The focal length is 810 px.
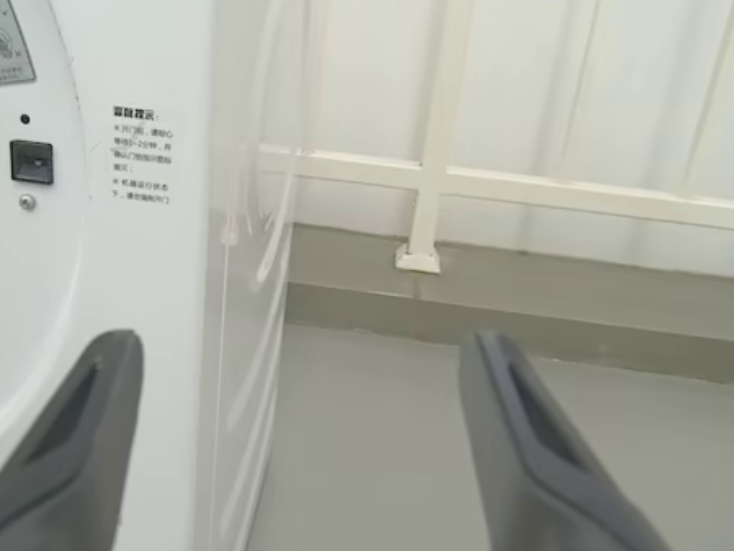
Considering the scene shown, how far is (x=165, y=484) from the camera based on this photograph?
17.54 inches

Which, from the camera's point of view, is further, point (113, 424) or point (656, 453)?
point (656, 453)

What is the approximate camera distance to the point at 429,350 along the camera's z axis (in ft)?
4.167

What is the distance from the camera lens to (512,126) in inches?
54.91

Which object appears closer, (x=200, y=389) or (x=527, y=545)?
(x=527, y=545)

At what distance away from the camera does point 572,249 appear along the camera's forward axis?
1512 mm

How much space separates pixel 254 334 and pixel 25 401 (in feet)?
0.721

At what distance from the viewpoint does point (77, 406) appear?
0.091 metres

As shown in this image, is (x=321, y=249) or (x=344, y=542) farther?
(x=321, y=249)

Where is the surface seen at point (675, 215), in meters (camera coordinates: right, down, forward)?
(0.481, -0.096, 1.331)

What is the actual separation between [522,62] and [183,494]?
3.563 feet

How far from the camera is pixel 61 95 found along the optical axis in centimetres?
38.1

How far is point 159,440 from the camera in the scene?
1.423ft

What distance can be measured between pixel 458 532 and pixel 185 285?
23.29 inches

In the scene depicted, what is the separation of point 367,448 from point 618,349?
48.2cm

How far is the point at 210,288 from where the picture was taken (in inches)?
16.37

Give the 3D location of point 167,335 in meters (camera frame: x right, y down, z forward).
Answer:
(-0.105, 0.031, 0.409)

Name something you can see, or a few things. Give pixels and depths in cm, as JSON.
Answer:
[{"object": "cream railing", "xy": [702, 210], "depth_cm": 132.3}]
